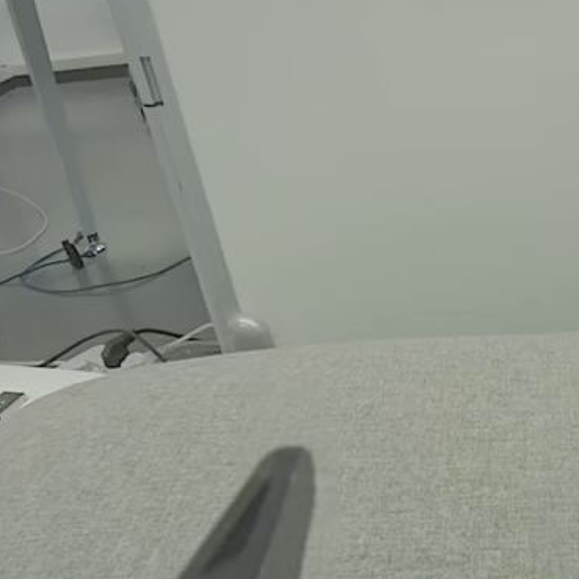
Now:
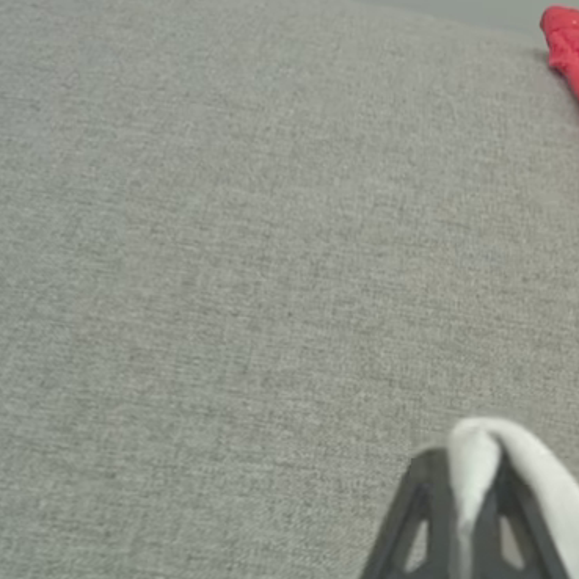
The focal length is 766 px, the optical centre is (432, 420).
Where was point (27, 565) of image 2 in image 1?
out of view
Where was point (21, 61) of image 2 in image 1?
hidden
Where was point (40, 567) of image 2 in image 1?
out of view
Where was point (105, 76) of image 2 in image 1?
[306, 552]
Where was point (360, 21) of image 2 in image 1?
[538, 388]
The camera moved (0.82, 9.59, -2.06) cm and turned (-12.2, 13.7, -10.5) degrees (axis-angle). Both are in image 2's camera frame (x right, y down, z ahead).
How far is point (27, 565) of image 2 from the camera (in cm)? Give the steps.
Match in image 1: out of view, so can't triangulate
Estimated depth ≈ 14.9 cm
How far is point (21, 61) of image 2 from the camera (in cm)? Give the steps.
Match in image 1: hidden, so can't triangulate
Estimated depth ≈ 26.1 cm
